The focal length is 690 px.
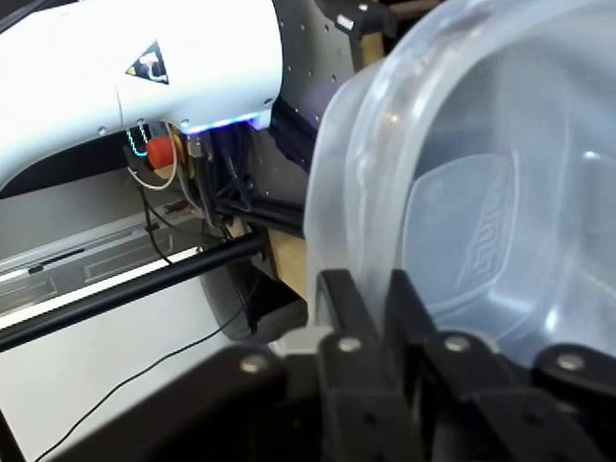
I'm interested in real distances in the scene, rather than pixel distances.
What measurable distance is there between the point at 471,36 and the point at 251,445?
10.2cm

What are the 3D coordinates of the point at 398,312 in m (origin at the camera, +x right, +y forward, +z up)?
(0.019, 0.149, -0.017)

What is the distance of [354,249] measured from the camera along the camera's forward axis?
167 millimetres

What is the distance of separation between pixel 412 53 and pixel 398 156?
0.025m

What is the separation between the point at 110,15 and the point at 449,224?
427mm

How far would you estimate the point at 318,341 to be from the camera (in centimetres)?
13.1

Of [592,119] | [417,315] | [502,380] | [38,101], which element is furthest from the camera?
[38,101]

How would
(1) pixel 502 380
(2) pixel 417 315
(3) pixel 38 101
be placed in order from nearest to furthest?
(1) pixel 502 380 → (2) pixel 417 315 → (3) pixel 38 101

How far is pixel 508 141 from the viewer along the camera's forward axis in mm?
220

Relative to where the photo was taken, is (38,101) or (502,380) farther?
(38,101)

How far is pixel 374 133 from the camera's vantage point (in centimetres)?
16.4

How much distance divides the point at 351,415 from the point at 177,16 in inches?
20.56

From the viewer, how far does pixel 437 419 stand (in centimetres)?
12.7

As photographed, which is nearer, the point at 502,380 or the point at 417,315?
the point at 502,380

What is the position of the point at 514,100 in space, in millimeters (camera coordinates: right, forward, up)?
(60, 212, 38)

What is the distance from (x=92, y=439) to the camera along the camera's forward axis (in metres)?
0.097

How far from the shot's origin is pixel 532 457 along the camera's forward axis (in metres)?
0.092

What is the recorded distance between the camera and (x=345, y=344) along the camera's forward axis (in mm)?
128

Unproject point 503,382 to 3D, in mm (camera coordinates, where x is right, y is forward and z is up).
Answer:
(32, 116, -25)

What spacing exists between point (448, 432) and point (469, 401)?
13 mm

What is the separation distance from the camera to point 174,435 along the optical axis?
0.098 meters

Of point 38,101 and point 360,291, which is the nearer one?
point 360,291

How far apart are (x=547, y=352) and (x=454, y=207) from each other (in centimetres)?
9.5
